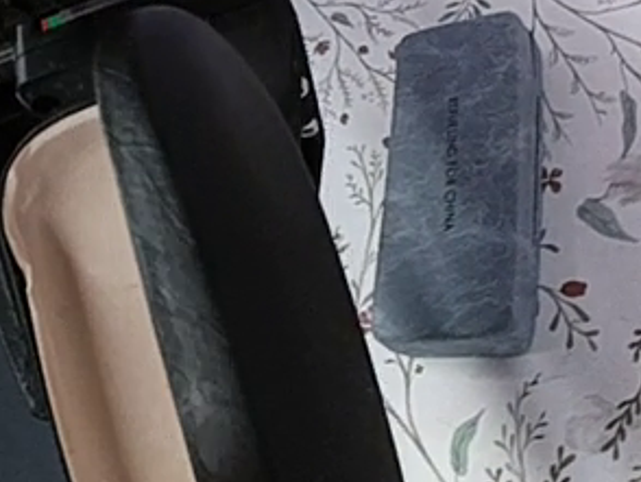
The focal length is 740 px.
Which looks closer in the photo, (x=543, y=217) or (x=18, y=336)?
(x=18, y=336)

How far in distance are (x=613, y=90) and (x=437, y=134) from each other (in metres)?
0.089

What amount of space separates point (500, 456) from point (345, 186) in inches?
6.53

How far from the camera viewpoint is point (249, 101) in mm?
109

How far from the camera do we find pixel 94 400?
16.3 cm

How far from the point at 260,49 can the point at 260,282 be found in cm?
10.0

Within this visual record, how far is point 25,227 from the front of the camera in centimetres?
16.0

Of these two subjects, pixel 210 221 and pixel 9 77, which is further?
pixel 9 77

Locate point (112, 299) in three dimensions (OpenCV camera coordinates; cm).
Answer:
(-4.7, 1.4, 16.3)

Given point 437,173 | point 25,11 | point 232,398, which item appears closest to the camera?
point 232,398

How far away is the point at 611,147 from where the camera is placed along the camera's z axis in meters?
0.318

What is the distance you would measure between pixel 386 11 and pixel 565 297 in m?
0.213

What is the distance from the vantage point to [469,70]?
334 millimetres

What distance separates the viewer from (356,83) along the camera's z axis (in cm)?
41.8

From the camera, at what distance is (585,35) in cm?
34.7

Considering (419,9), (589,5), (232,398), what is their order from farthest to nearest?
1. (419,9)
2. (589,5)
3. (232,398)

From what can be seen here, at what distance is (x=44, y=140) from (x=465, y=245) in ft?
0.613

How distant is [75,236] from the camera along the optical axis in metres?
0.163

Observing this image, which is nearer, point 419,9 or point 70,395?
point 70,395

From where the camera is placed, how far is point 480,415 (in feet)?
0.987

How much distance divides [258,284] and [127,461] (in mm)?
89

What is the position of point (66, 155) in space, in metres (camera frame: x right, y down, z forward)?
(-0.057, -0.019, 0.161)

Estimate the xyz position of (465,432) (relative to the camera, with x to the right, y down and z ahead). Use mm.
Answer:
(61, 80, 301)
